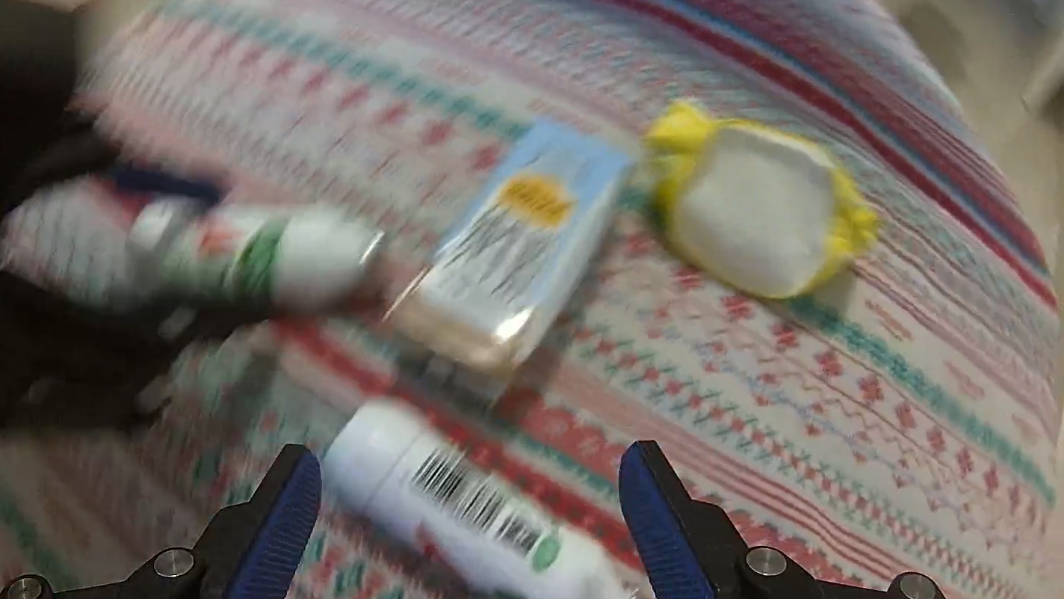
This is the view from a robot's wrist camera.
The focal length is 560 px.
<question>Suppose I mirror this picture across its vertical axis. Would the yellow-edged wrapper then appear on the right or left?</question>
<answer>Left</answer>
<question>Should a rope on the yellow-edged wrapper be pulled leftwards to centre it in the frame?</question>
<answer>Yes</answer>
